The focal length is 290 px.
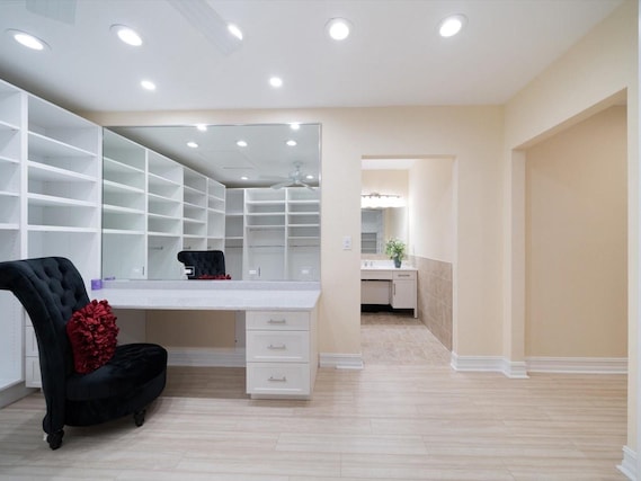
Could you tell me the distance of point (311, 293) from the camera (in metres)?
2.67

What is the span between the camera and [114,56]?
207 centimetres

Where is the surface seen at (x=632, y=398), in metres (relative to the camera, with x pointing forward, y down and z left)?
(1.45, 0.83, -1.65)

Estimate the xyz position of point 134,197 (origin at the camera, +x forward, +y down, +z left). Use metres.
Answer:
(2.94, -0.42, 1.82)

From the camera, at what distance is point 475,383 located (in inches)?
93.8

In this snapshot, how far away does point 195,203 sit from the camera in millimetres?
2877

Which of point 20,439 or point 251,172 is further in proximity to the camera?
point 251,172

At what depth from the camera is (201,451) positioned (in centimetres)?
167

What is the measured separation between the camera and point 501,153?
8.59 feet

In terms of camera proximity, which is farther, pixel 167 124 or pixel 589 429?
pixel 167 124

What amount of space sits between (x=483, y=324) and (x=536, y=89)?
2.03 m

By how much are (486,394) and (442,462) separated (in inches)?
36.6

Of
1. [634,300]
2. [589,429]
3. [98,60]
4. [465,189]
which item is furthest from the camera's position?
[465,189]

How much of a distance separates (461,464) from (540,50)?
8.56 feet

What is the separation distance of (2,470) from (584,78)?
157 inches

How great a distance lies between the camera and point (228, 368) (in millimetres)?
2809

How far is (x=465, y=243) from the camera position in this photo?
266cm

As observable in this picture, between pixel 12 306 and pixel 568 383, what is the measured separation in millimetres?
4430

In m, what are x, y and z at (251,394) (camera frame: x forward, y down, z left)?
(2.16, 1.14, 0.50)

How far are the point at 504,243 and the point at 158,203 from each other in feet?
10.9

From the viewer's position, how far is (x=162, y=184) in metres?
2.91

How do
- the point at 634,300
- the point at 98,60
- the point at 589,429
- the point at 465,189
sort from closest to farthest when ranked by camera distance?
the point at 634,300 < the point at 589,429 < the point at 98,60 < the point at 465,189

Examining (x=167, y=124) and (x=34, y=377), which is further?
(x=167, y=124)
